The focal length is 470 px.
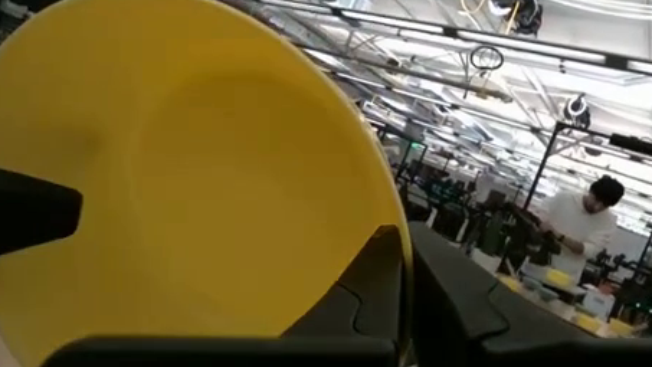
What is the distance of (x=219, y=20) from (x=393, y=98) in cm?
519.5

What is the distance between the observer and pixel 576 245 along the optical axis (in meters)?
2.55

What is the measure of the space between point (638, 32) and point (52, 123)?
4.50 m

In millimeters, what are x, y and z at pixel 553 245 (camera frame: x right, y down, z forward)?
(1263, 344, 2531)

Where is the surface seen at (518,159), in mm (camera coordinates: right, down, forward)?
(1952, -247, 4604)

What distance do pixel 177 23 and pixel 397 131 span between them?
513.7cm

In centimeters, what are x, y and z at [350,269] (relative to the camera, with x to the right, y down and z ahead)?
(0.4, 1.5, 8.1)

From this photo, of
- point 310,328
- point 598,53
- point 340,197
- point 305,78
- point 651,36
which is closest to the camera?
point 310,328

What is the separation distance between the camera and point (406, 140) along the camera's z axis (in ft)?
16.78

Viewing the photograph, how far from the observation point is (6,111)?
12.7cm

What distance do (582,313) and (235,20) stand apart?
259.2 centimetres

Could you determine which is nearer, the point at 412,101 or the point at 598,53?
the point at 598,53

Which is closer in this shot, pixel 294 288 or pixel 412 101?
pixel 294 288

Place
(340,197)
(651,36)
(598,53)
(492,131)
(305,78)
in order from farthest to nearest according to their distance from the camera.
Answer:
(492,131)
(651,36)
(598,53)
(340,197)
(305,78)

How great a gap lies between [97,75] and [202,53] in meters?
0.03

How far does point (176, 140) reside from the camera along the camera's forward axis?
0.15m

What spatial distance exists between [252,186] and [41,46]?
66 millimetres

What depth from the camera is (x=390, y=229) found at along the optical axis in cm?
10.0

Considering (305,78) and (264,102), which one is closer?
(305,78)

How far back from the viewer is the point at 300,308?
0.14 m

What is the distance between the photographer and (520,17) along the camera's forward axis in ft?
12.69

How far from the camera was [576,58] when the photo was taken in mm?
3065

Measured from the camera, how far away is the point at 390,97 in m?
5.17
